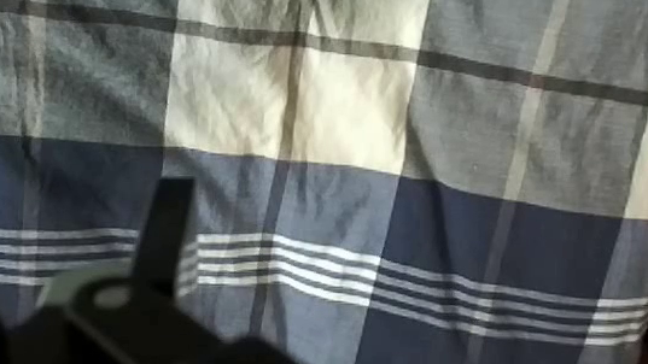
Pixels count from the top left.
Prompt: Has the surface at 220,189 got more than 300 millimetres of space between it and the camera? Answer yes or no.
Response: yes

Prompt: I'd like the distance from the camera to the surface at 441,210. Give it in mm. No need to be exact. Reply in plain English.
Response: The surface at 441,210 is at a depth of 587 millimetres.

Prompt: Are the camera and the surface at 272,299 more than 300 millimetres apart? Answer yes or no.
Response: yes

